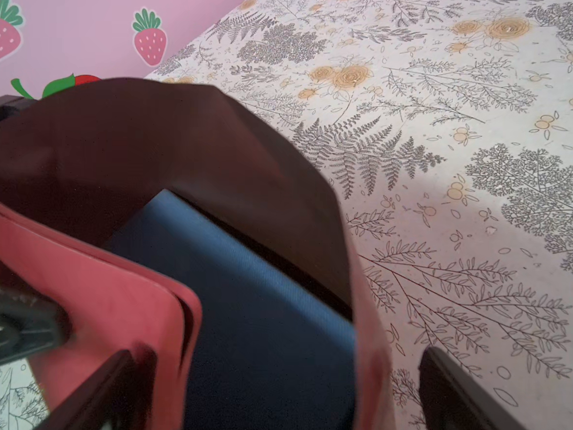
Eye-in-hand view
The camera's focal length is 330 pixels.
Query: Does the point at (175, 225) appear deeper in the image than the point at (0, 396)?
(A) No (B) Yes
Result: A
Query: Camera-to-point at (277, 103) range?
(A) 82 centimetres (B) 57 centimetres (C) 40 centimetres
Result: C
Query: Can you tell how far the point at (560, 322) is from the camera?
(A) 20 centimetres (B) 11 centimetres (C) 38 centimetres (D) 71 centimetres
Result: A
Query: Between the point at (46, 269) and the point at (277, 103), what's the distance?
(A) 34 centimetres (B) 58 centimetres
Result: A
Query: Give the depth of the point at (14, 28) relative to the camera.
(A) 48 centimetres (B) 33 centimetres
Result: A
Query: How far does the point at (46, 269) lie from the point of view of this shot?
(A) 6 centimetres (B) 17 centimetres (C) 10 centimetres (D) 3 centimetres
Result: C
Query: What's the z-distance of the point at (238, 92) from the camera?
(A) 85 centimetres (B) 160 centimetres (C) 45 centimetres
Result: C
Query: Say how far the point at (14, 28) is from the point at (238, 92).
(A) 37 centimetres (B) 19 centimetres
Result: A
